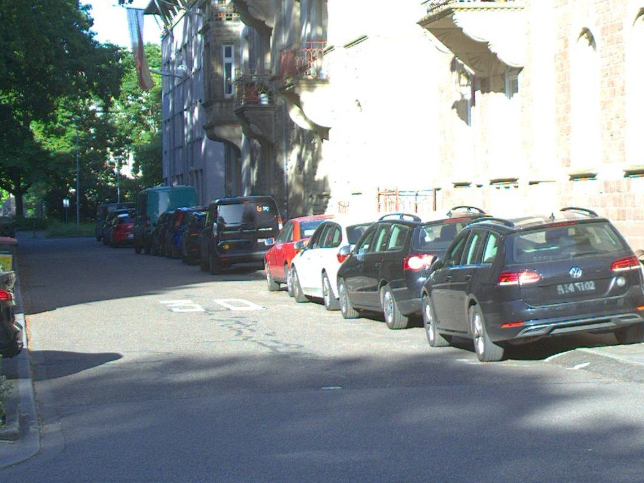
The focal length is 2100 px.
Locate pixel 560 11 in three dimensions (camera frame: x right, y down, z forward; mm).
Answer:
(3662, -3506, 32124)

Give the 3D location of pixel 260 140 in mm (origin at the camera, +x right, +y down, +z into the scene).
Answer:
(-2223, -3591, 75455)

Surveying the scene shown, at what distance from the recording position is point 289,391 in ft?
59.4

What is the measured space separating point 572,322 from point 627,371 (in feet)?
4.60

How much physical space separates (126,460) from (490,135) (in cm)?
2653

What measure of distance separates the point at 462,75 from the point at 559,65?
26.9ft

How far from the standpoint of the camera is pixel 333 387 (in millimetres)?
18550

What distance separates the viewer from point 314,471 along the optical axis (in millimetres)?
11985

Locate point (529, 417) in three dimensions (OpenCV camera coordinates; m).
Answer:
(1.50, 1.26, 15.17)

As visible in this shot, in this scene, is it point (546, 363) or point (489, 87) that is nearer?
point (546, 363)

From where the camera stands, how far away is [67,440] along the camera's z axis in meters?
15.0

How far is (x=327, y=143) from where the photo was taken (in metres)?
58.8

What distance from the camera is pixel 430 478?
443 inches

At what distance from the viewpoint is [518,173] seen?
34552 mm

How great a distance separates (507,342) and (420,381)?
116 inches

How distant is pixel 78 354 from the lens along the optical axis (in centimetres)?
2412

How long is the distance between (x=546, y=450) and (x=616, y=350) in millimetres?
8381

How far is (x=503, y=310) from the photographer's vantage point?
69.9ft

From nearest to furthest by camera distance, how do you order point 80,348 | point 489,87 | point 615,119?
point 80,348 → point 615,119 → point 489,87

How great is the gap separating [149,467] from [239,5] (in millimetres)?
63060

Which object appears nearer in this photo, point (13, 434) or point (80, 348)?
point (13, 434)

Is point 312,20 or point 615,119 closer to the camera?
point 615,119

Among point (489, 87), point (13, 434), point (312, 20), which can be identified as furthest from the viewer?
point (312, 20)
